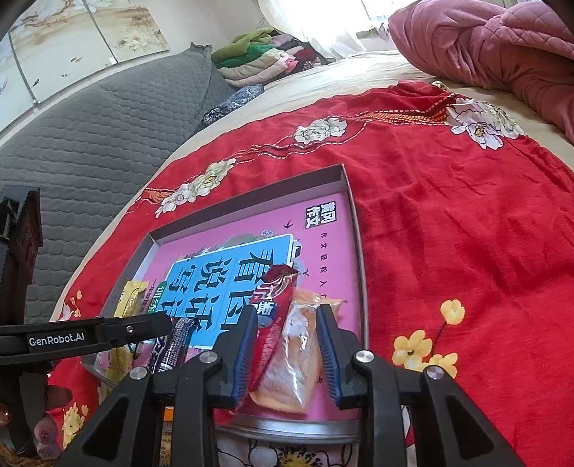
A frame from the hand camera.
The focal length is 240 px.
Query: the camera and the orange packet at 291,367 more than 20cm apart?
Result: No
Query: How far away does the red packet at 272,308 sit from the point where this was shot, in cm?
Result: Around 14.2cm
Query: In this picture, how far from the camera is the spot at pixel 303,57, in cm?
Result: Around 165.5cm
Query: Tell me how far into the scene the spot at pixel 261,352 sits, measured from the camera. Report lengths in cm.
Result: Around 12.1cm
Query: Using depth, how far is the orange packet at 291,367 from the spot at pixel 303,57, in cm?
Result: Around 222.8cm
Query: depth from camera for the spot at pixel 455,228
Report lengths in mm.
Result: Around 144mm
